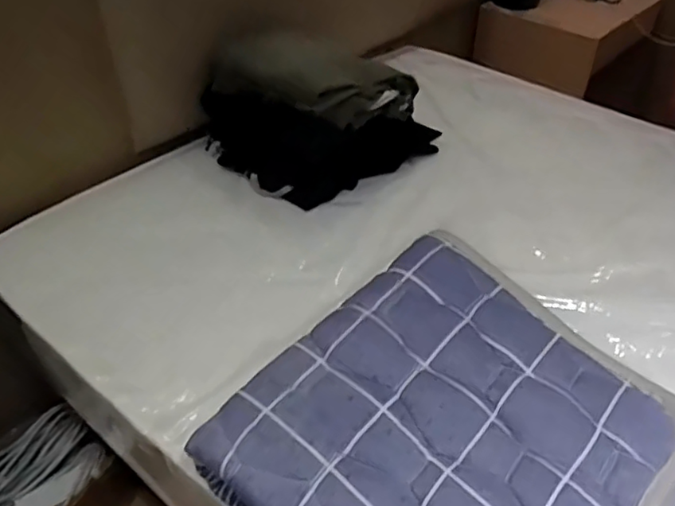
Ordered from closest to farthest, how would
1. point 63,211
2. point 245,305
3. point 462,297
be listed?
point 462,297, point 245,305, point 63,211

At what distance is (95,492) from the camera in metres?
1.08

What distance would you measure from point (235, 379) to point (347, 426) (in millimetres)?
203

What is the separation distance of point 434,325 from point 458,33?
4.367 feet

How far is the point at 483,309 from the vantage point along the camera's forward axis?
719mm

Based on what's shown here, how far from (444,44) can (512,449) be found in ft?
4.70

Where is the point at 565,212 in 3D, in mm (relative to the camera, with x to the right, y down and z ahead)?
(391, -69, 992)

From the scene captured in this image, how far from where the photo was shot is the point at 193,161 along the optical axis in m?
1.13

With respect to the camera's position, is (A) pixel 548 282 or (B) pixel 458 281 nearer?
(B) pixel 458 281

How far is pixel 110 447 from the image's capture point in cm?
111.2

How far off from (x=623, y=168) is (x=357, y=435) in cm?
76.0

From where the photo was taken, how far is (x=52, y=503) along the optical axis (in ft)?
3.56

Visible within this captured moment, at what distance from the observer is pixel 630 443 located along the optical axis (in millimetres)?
603

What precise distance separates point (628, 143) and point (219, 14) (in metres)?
0.87

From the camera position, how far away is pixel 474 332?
2.280 ft

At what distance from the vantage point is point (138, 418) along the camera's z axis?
0.73 meters

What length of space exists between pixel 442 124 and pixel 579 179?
11.76 inches

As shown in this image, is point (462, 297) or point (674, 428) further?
point (462, 297)

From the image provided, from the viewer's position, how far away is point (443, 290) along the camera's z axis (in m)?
0.73

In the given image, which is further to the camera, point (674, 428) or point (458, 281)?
point (458, 281)

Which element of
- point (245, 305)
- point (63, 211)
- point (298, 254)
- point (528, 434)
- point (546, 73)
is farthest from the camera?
point (546, 73)

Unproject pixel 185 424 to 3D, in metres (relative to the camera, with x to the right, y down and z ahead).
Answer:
(-0.185, 0.209, 0.730)

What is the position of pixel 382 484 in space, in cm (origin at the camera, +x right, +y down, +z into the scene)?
(4.4, 22.5, 57.1)
